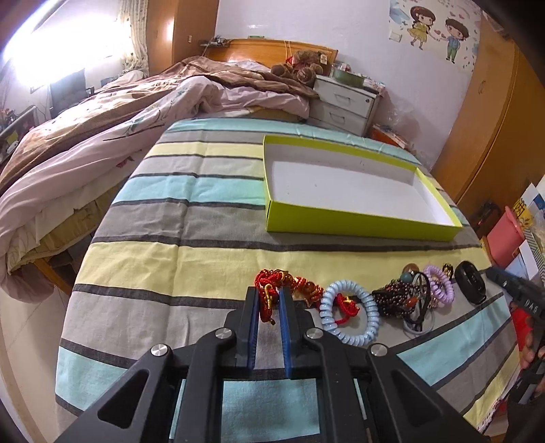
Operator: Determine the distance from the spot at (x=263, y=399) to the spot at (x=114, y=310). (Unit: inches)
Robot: 4.7 inches
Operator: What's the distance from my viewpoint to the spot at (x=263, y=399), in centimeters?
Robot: The spot at (x=263, y=399) sits about 10.0 centimeters away.
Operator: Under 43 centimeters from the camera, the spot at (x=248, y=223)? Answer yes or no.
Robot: yes
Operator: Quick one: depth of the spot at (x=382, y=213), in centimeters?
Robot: Estimated at 23.5 centimeters.
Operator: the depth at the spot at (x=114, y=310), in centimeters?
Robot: Roughly 11.5 centimeters from the viewpoint.
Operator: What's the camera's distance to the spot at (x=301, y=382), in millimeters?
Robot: Around 110 millimeters.
